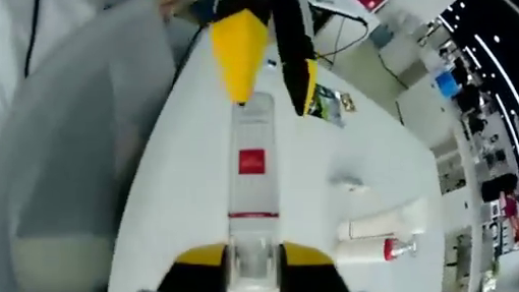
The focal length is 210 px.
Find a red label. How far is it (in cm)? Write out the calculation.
Location: (250, 159)
Endpoints: (239, 162), (264, 161)
Span in pixels = √((264 − 239)² + (162 − 161)²) = 25 px
Actual span ≈ 1.5 cm
Depth = focal length × actual span / span in pixels = 210 × 1.5 / 25 = 12.6 cm
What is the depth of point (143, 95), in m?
0.292
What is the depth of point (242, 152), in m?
0.125
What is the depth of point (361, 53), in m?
2.763
